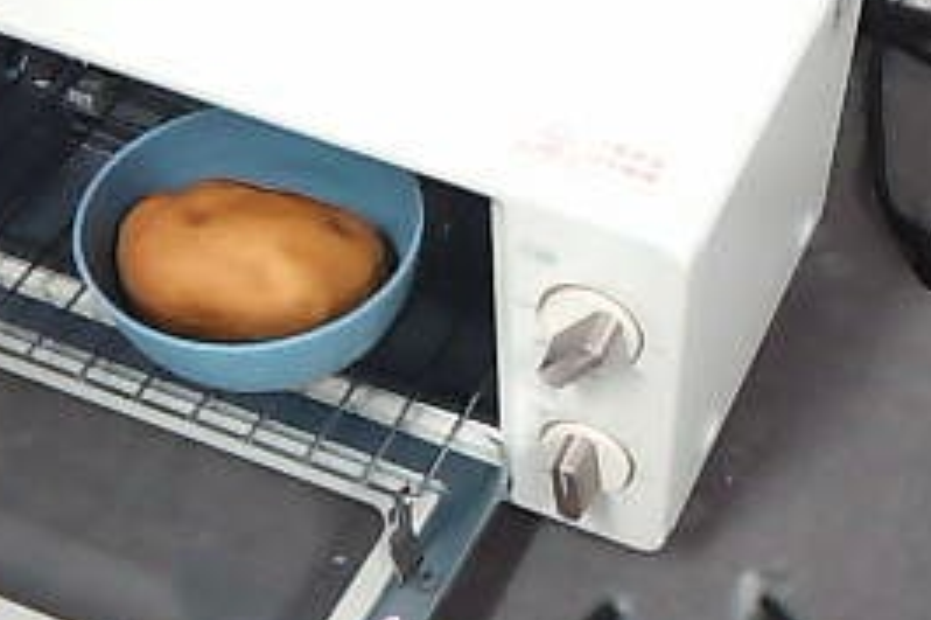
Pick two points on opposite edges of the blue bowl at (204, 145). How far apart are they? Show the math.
Physical size ≈ 11.6 cm
Edges: (82, 203), (401, 310)
Apparent size = √((401 - 82)² + (310 - 203)²) = 336 px
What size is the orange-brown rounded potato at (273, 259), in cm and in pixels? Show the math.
Physical size ≈ 9.2 cm
Edges: (117, 259), (386, 259)
Apparent size = 386 - 117 = 269 px
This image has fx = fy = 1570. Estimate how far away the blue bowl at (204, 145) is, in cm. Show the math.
Depth = focal length × physical size / apparent size = 1570 × 11.6 / 336 = 54.2 cm
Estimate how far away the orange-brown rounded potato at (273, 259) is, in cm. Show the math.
Depth = focal length × physical size / apparent size = 1570 × 9.2 / 269 = 53.7 cm
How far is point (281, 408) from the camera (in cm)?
62.9
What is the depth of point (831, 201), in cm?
78.7
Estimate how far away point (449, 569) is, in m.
0.586
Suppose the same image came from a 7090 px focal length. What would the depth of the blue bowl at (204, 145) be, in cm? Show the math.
Depth = focal length × physical size / apparent size = 7090 × 11.6 / 336 = 244.8 cm
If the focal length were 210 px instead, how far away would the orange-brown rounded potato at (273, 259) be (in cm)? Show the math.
Depth = focal length × physical size / apparent size = 210 × 9.2 / 269 = 7.2 cm
